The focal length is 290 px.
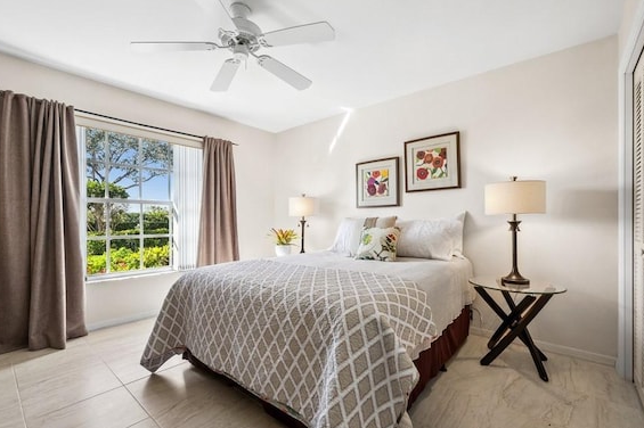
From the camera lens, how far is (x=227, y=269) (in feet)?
6.78

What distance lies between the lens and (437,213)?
9.96ft

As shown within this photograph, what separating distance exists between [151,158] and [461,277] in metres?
3.48

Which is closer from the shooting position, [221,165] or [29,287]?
[29,287]

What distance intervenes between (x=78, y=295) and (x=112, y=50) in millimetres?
2158

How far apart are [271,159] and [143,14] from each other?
9.05 feet

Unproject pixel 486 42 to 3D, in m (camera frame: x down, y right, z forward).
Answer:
(-1.32, 1.27, 2.36)

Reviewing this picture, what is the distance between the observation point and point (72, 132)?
2.67 meters

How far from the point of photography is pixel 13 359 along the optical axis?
2.17 meters

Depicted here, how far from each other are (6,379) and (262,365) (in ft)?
6.19

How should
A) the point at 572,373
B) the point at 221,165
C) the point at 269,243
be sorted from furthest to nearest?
the point at 269,243, the point at 221,165, the point at 572,373

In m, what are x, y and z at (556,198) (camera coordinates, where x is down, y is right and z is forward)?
(-0.12, 1.88, 2.42)

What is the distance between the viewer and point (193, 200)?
3.65 m

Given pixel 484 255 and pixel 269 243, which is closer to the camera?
pixel 484 255

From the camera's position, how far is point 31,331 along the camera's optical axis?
91.2 inches

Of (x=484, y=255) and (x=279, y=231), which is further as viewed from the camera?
(x=279, y=231)

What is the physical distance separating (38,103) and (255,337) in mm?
2835

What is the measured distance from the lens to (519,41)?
235 centimetres

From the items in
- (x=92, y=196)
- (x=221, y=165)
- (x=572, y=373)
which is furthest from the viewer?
(x=221, y=165)

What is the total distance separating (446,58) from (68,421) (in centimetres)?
359

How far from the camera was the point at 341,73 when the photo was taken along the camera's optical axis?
2.81 metres

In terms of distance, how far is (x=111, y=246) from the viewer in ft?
10.1

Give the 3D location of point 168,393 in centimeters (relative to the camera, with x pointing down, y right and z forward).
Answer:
(112, -96, 176)
